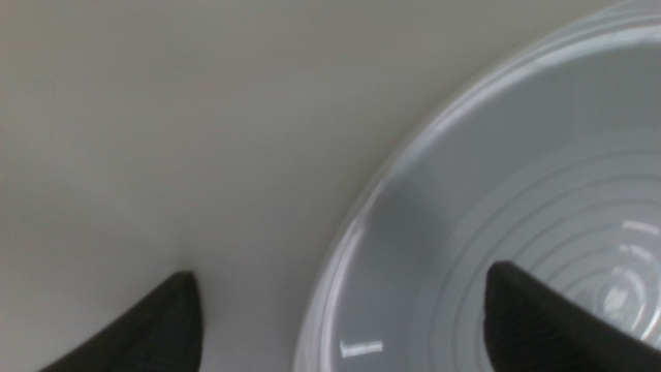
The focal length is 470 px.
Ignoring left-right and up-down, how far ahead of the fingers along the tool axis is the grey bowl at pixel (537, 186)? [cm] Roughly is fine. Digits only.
2
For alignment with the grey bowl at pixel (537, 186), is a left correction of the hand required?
No.
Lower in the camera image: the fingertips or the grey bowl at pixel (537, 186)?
The fingertips.
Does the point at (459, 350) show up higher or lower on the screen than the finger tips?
Lower.
